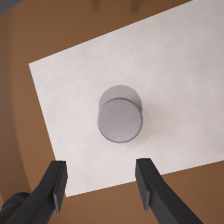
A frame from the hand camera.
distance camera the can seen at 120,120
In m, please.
0.309 m
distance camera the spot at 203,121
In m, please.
0.328 m
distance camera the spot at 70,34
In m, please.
0.357 m
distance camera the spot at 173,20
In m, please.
0.334 m
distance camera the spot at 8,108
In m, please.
0.372 m
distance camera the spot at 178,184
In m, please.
0.334 m
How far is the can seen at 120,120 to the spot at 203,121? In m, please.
0.158 m
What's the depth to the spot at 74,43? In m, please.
0.356 m
